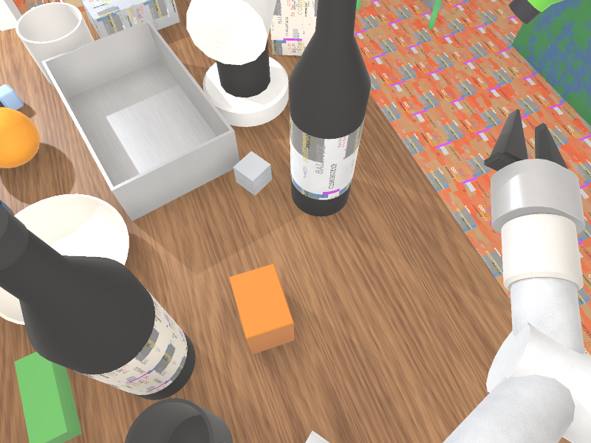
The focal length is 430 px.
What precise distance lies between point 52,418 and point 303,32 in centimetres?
58.4

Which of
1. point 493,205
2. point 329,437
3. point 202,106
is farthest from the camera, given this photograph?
point 202,106

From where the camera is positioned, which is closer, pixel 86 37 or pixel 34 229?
pixel 34 229

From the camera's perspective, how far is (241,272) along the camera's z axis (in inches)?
19.87

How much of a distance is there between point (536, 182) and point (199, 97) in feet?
1.367

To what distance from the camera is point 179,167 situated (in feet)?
1.680

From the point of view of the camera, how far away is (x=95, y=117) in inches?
24.35

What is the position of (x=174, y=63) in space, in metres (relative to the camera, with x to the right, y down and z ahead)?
(-0.169, -0.222, 0.599)

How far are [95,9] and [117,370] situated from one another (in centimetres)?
58.5

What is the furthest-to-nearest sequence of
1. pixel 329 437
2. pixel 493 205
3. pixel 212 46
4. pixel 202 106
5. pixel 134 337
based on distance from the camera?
pixel 202 106, pixel 212 46, pixel 329 437, pixel 493 205, pixel 134 337

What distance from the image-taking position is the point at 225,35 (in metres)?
0.491

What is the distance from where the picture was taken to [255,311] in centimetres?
41.0

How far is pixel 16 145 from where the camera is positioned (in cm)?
53.6

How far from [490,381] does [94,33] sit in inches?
29.88

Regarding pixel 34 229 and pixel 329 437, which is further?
pixel 34 229

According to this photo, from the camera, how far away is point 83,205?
0.522 m

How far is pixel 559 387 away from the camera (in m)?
0.274

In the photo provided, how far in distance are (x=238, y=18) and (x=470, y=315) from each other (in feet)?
1.372

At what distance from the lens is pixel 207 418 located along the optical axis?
0.325 metres

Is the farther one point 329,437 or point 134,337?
point 329,437

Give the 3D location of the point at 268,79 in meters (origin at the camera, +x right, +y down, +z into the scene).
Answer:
(-0.038, -0.199, 0.599)

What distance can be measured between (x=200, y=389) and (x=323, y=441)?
0.678 ft

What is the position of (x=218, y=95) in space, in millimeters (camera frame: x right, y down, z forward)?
(-108, -176, 596)
